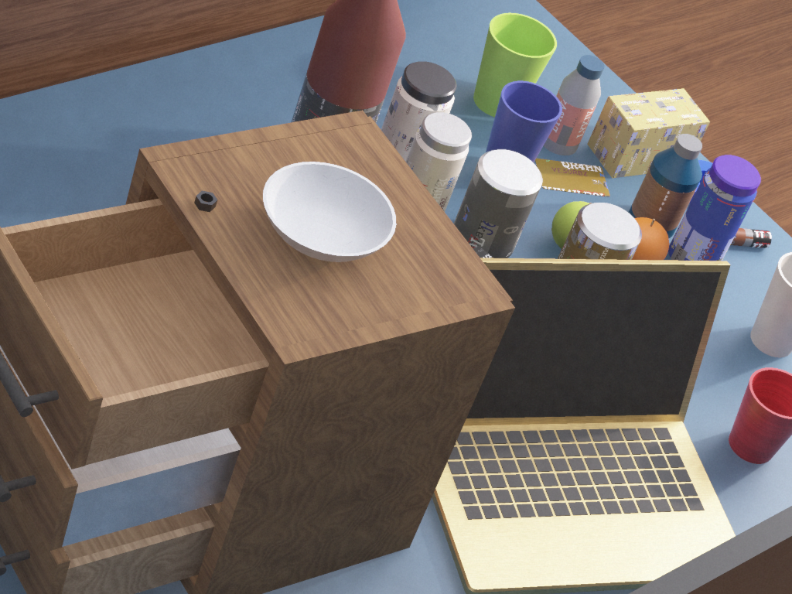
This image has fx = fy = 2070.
The estimate for the length of the can at (498, 202) is 0.11 m.
Of the bottle at (670, 184) and the bowl, the one farther from the camera is the bottle.
Measured across, the bottle at (670, 184) comes to 0.06 m.
The depth of the jar at (716, 210) is 2.33 m.
The true width of the can at (498, 202) is 0.07 m.
In the real world, the longest dimension of the bottle at (670, 184) is about 0.11 m.
From where the picture was taken, the can at (498, 202) is about 2.25 m away.
